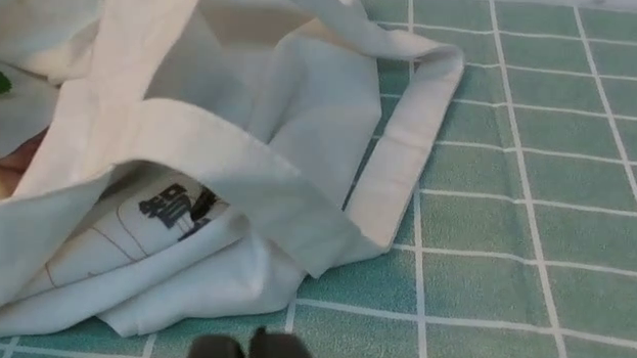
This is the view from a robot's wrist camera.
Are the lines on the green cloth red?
No, the lines on the green cloth are white.
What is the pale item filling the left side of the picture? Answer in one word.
Bag
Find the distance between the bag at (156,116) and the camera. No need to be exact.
289 mm
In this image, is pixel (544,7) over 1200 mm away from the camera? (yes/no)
no
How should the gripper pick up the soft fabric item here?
Pinch a raised fold or the strap and lift slowly, since the cloth is limp and will shift.
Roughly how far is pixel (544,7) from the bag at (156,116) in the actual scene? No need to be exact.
348 mm
